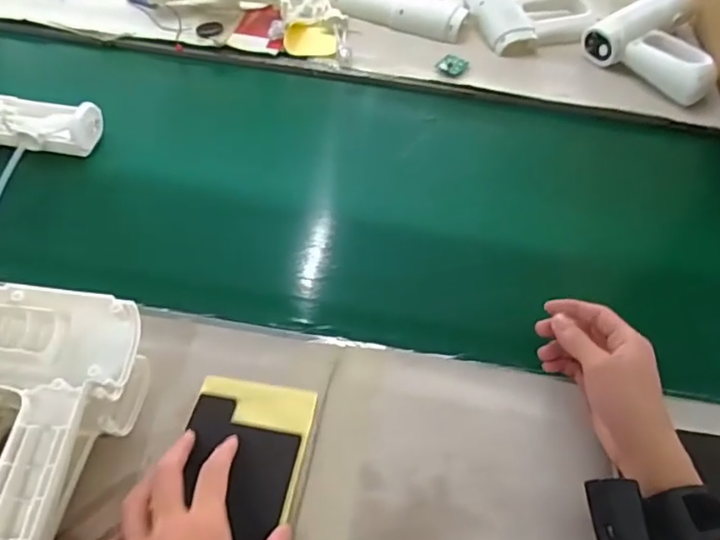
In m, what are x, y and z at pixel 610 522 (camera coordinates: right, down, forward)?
(0.163, 0.163, 0.361)

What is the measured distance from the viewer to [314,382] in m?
0.491

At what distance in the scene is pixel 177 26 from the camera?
2.657 ft

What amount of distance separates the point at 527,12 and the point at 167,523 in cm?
81.0

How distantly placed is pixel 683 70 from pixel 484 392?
523 millimetres

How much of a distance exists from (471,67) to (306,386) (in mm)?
518

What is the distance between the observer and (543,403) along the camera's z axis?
469 mm

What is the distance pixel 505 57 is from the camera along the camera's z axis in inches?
31.18

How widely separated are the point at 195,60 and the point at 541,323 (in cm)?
60.4

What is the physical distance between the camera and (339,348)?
51.0 cm

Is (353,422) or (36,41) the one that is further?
(36,41)

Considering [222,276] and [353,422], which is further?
[222,276]

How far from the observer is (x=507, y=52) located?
2.645ft

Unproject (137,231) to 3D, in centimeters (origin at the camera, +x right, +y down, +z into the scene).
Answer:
(-28.1, -5.0, 72.8)

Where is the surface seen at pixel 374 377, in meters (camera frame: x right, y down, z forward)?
(0.013, 0.093, 0.491)

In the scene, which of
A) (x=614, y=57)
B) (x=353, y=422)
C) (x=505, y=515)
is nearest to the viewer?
(x=505, y=515)

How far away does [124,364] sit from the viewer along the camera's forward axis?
43.0 cm

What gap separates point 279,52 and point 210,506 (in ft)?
1.998

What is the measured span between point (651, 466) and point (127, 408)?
1.323ft

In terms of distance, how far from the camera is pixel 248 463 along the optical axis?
437 millimetres

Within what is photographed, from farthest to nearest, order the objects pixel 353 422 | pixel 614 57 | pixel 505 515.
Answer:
pixel 614 57
pixel 353 422
pixel 505 515

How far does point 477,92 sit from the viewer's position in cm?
74.6

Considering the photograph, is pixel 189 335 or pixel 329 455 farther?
pixel 189 335
